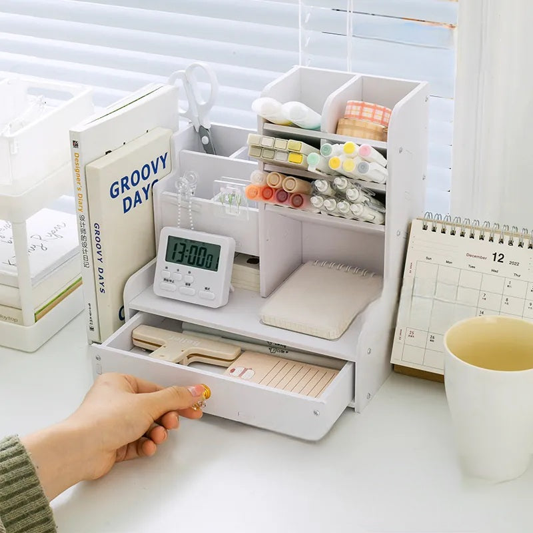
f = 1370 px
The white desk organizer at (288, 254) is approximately 0.26 meters in width.
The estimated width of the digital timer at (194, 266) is 0.08 meters.
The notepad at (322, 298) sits 1.36 meters from the camera.
